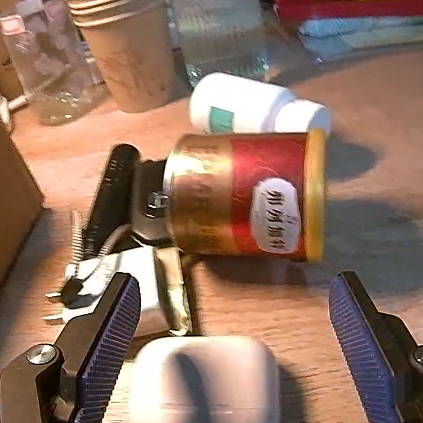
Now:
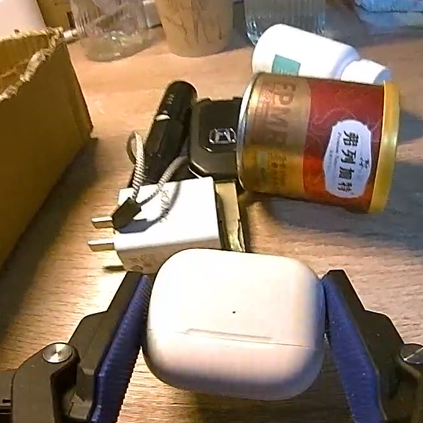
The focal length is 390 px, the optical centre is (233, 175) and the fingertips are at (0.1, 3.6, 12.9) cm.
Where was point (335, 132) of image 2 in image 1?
[259, 193]
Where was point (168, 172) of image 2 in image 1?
[108, 244]
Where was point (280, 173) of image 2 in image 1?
[212, 237]
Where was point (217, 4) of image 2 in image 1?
[155, 56]
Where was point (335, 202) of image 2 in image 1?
[274, 257]
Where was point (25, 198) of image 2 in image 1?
out of view
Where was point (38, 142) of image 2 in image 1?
out of view
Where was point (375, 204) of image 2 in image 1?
[313, 255]
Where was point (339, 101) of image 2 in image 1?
[261, 160]
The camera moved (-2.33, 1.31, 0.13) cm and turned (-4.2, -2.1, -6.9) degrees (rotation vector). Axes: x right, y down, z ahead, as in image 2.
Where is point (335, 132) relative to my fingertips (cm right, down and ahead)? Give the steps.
In image 1: (259, 193)
Lens distortion: small
Corrected for the turn = (259, 193) rotated by (4.2, 2.1, 6.9) degrees = (273, 168)
Parallax in x = 273 - 335 = -62 px
Pixels from centre = 273 - 233 = 40 px
Depth = (focal length * move right - pixels from centre * move ahead) / parallax = (390 * (-2.33) - 40 * 0.13) / (-62) = (-908.7 - 5.2) / (-62) = -913.9 / (-62) = 14.7 cm
Right of the camera: about 4.0 cm
Down from the camera: about -1.7 cm
Offset = (right, down, depth) - fingertips = (4.0, -1.7, 14.7) - (0.1, 3.6, 12.9) = (3.9, -5.3, 1.8) cm
Would the fingertips close on that exact spot? no
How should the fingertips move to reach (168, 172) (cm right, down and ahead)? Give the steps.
In image 1: (108, 244)
Lens distortion: too large to triangulate
Estimated depth: about 16.3 cm
Right of the camera = (x - centre x) * depth / focal length = (168 - 233) * 16.3 / 390 = -2.7 cm
Down from the camera = (y - centre y) * depth / focal length = (172 - 175) * 16.3 / 390 = -0.1 cm
Offset = (right, down, depth) - fingertips = (-2.7, -0.1, 16.3) - (0.1, 3.6, 12.9) = (-2.8, -3.7, 3.4) cm
Would the fingertips close on that exact spot? no
